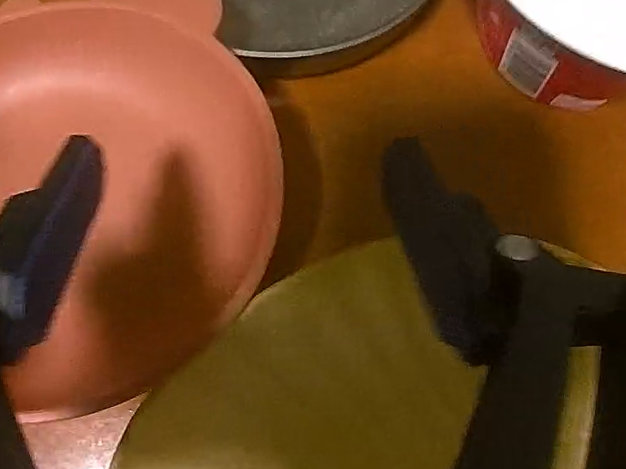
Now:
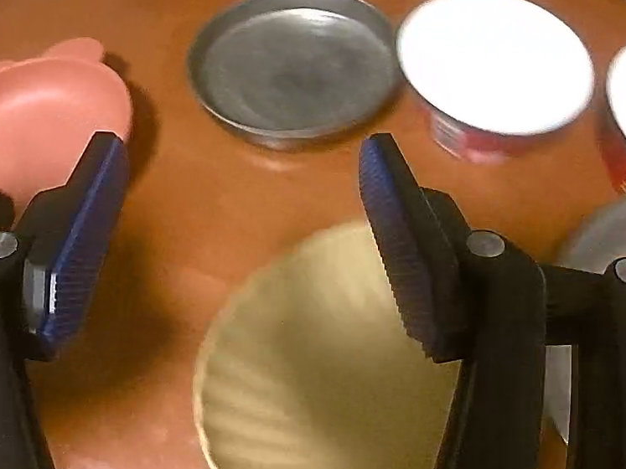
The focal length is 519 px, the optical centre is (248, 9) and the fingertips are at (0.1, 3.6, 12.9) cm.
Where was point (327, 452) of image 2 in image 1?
out of view
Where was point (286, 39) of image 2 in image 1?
out of view
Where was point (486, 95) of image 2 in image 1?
[590, 10]
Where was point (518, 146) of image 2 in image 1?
[624, 93]
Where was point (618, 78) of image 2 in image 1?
out of view
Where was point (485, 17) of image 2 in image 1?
out of view
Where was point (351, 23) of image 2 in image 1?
out of view
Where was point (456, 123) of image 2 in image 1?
[550, 48]
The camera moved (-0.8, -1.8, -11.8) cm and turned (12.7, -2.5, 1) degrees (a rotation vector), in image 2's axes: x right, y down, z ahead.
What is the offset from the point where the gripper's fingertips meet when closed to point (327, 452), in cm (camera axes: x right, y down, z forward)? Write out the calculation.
Match in image 1: out of view, so can't triangulate
Depth ≈ 15.2 cm
Right of the camera ≈ 3.2 cm
Down from the camera ≈ 18.1 cm
From the fingertips = (right, down, depth) − fingertips = (3.2, 18.1, 15.2) − (0.1, 3.6, 12.9) = (3.1, 14.5, 2.3) cm
Would closing now pinch that exact spot? no
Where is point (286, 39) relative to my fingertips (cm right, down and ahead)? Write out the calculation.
Match in image 1: out of view, so can't triangulate
Depth ≈ 36.3 cm
Right of the camera = (x − centre x) × depth / focal length = (286 − 248) × 36.3 / 519 = 2.7 cm
Down from the camera = (y − centre y) × depth / focal length = (39 − 9) × 36.3 / 519 = 2.1 cm
From the fingertips = (right, down, depth) − fingertips = (2.7, 2.1, 36.3) − (0.1, 3.6, 12.9) = (2.6, -1.5, 23.4) cm
Would closing now pinch that exact spot? no
